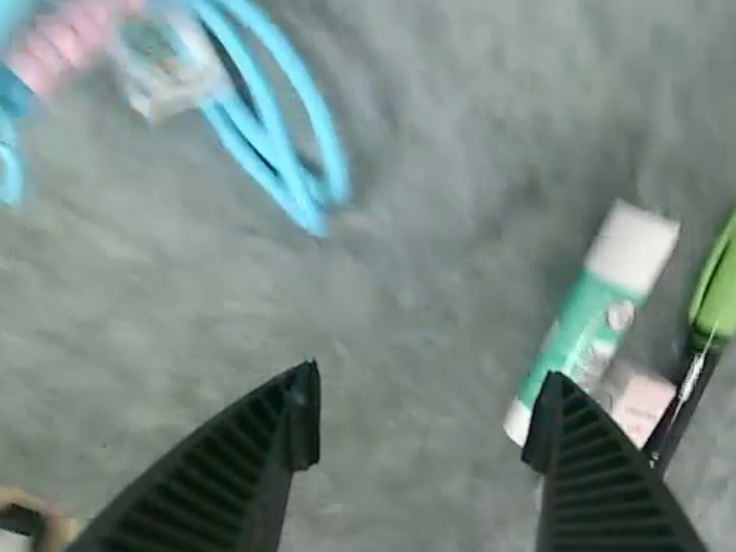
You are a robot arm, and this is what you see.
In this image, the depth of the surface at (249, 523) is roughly 9.3 cm.
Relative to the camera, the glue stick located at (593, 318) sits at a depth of 20.3 cm.
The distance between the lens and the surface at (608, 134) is 20.1 cm.
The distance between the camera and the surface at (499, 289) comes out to 21.3 cm.
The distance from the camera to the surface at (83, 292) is 20.7 cm.
